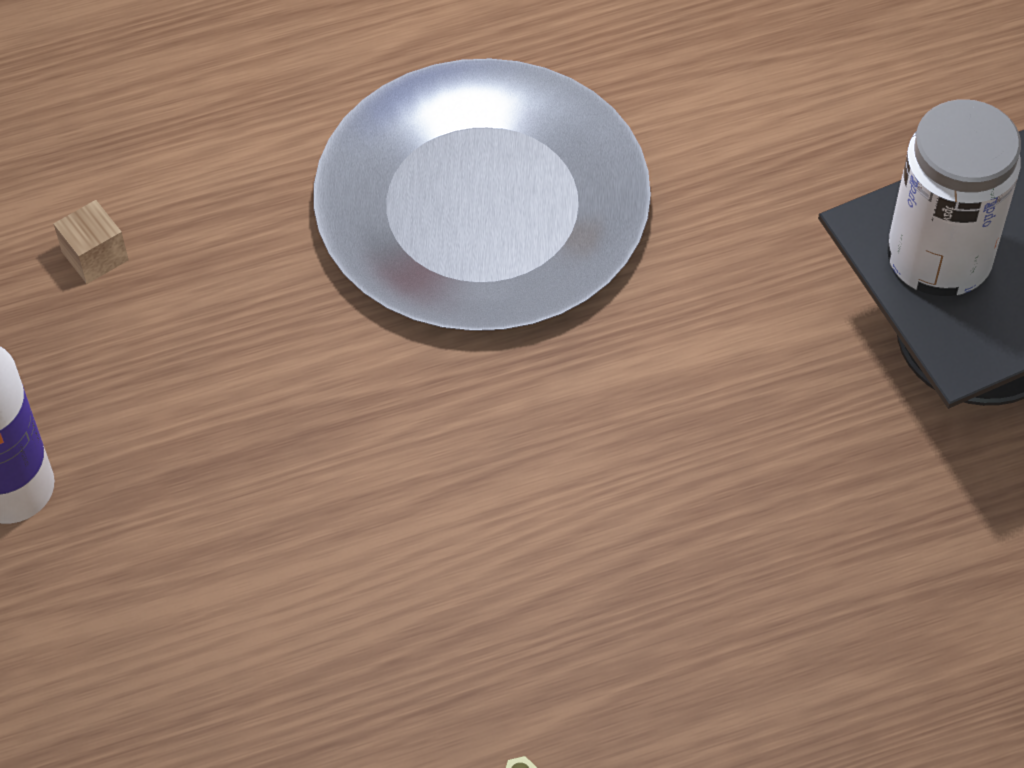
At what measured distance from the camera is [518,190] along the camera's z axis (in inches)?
69.11

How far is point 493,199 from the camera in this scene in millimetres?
1751

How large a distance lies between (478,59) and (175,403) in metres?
0.363

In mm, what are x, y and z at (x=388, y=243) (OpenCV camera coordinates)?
(-90, -103, 1728)

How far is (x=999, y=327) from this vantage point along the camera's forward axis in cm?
157.1

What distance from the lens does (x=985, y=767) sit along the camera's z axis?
1514 mm

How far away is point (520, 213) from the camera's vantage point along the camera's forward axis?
1.744 metres

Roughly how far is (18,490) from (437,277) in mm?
340

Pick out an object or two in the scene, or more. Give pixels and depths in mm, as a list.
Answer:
- jar (954, 197): 1489 mm

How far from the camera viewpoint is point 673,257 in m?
1.727

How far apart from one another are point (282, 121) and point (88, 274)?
198 millimetres

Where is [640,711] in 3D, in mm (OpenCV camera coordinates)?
(84, 213, 1537)

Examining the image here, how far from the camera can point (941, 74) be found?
1815mm

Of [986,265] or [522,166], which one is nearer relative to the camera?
[986,265]

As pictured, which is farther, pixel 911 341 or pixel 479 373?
pixel 479 373

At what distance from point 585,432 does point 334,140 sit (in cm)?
30.4

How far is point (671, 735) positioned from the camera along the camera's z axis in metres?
1.528
